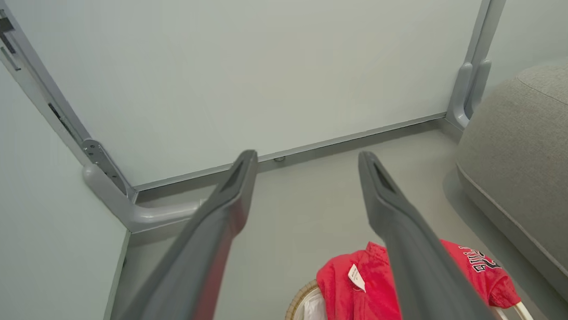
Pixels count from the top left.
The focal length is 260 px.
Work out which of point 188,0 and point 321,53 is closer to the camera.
Point 188,0.
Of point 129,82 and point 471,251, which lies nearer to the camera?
Point 471,251, I think.
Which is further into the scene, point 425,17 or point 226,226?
Point 425,17 is the farther one.
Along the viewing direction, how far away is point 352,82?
I'd say 62.3 centimeters.
